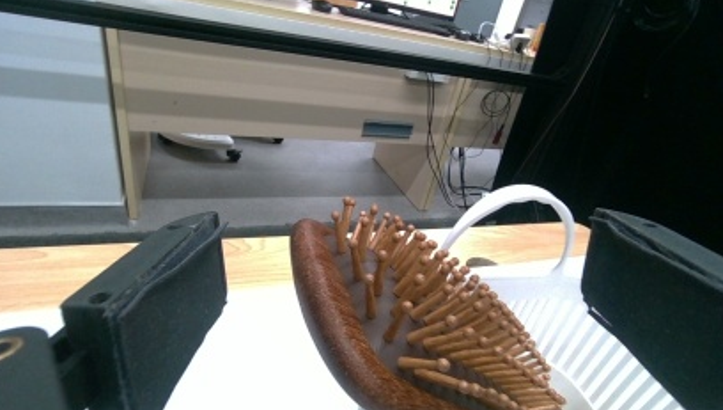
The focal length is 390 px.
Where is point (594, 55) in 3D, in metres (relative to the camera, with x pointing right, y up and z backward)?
(0.716, 0.458, -1.164)

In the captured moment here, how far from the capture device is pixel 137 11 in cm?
78.7

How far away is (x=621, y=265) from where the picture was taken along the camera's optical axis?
8.1 cm

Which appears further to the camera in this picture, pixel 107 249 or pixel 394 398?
pixel 107 249

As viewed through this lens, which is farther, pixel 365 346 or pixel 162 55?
pixel 162 55

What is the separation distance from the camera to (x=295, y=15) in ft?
3.761

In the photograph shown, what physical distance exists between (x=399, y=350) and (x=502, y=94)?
163.6 cm

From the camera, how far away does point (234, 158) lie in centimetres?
180.8

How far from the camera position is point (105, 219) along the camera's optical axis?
1.270 metres

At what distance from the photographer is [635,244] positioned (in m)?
0.078

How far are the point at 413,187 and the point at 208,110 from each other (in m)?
0.944

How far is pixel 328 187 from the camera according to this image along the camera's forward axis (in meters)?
1.781

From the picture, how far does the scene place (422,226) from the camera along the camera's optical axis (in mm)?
1645

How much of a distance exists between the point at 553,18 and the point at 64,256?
1344 millimetres

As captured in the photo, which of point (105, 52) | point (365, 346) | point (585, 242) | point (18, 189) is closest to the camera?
point (365, 346)

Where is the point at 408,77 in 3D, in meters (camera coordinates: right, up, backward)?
(0.170, 0.461, -1.382)

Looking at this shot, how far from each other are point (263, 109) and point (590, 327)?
1.224 m

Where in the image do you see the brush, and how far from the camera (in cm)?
(404, 316), 10.7 cm
